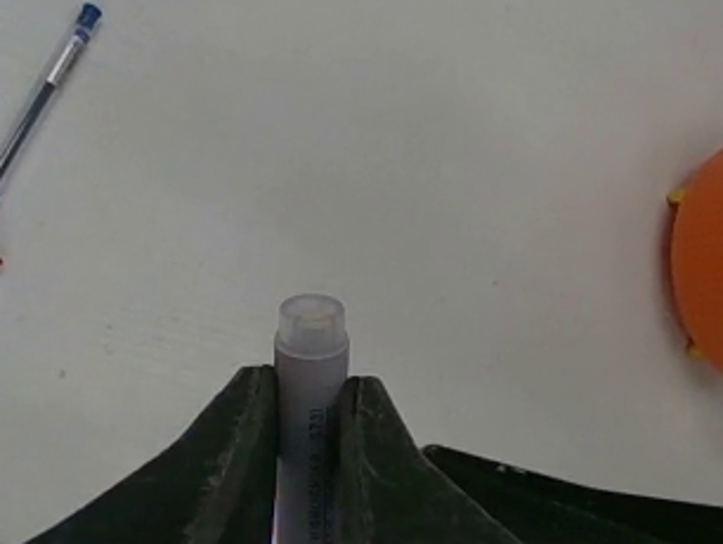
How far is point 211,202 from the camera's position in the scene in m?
0.38

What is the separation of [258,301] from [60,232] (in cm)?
8.7

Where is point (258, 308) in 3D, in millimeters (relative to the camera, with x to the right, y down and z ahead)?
(-43, 15, 389)

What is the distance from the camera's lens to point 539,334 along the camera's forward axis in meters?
0.47

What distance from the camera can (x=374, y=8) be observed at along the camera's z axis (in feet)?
1.42

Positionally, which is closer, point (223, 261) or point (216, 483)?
point (216, 483)

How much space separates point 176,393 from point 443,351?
0.437ft

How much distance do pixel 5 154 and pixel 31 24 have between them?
52 mm

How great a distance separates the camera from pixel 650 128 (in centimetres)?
52.6

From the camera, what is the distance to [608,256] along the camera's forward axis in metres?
0.50

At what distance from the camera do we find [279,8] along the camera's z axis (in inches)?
15.97

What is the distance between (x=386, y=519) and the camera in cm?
8.6

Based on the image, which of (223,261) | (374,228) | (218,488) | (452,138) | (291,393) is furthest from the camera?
(452,138)

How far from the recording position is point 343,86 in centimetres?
42.0

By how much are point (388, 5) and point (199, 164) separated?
0.414 ft

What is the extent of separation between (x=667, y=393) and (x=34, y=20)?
1.238 ft

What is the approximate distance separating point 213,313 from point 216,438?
27.1cm

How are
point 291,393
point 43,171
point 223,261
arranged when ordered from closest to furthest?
point 291,393 → point 43,171 → point 223,261

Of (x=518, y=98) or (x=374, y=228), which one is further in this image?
(x=518, y=98)

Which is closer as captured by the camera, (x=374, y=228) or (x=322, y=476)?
(x=322, y=476)

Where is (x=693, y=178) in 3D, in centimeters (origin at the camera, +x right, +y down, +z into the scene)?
(18.4, -5.2, 51.7)

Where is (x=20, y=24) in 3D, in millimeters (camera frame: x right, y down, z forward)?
(-129, -93, 345)

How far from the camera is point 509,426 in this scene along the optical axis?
0.46 metres
